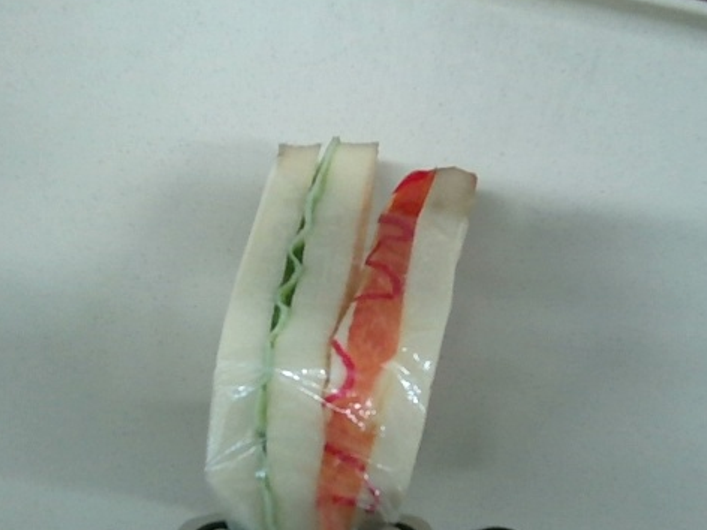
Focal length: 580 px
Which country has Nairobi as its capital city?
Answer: Kenya
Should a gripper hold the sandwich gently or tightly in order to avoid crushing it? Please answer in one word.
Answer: Gently
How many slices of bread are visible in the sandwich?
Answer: Three slices
Depth difference? point 483,90 vs. the sandwich at 336,384. (Unit: millimetres) Reply in plain English.
Answer: The additional distance from the camera to point 483,90, beyond the sandwich at 336,384, is 75 millimeters.
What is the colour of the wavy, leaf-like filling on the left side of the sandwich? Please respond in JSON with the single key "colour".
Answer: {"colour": "green"}
How far back from the lens is the spot at 652,265 (millimetres)? Reply in plain English.
Answer: The z-distance from the camera to the spot at 652,265 is 197 millimeters.
